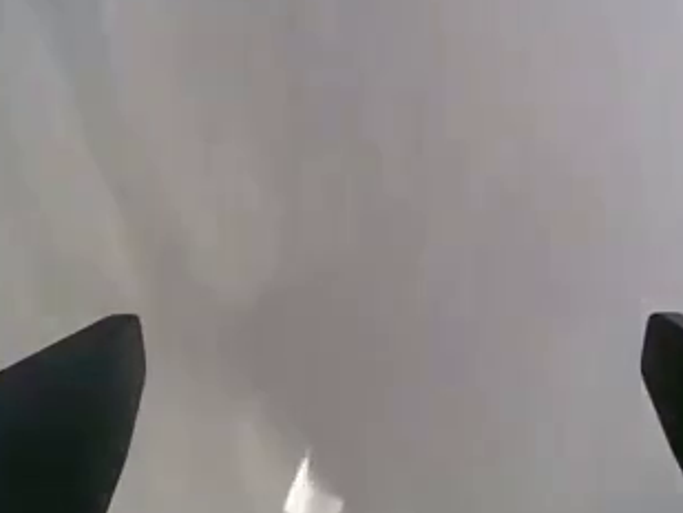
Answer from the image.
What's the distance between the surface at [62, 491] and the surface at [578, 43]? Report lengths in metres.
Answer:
Just about 0.247 metres.
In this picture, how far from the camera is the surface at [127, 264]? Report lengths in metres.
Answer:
Roughly 0.255 metres from the viewpoint.
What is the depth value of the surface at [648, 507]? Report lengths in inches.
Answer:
That's 10.3 inches.
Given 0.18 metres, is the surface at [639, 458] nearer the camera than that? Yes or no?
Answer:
no
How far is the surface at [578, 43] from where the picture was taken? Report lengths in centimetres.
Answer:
Around 26.9 centimetres.
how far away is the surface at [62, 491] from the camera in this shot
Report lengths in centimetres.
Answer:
Roughly 8.3 centimetres from the viewpoint.
